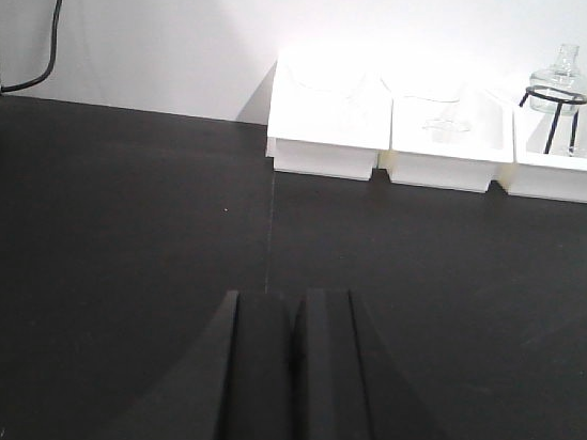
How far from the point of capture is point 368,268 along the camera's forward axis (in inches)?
19.50

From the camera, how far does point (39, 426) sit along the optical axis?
0.302 m

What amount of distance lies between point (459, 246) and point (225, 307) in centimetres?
48.7

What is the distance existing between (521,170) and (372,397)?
26.51 inches

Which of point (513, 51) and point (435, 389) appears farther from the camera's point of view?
point (513, 51)

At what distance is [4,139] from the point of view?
67.9cm

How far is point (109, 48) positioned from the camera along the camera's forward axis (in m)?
0.810

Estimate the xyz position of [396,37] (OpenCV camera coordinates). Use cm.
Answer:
(15.9, -28.3, 81.2)

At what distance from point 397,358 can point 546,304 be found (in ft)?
0.575

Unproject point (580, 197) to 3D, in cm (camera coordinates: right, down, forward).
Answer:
(38.1, -3.1, 71.0)

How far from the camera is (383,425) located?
76mm

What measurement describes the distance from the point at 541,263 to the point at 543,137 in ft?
0.790

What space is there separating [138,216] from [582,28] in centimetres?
72.4

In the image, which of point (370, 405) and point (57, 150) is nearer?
point (370, 405)

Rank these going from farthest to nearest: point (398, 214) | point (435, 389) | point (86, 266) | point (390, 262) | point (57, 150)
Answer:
1. point (57, 150)
2. point (398, 214)
3. point (390, 262)
4. point (86, 266)
5. point (435, 389)

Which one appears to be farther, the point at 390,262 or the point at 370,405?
the point at 390,262

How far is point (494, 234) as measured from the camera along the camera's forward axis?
1.951 feet

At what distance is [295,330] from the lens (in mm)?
102

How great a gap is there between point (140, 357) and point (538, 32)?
76.4 cm

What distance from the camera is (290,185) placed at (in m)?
0.652

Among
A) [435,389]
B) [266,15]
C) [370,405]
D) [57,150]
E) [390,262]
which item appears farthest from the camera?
[266,15]

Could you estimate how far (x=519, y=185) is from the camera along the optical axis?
2.298ft

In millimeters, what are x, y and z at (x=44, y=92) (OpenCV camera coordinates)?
(-397, -204, 842)
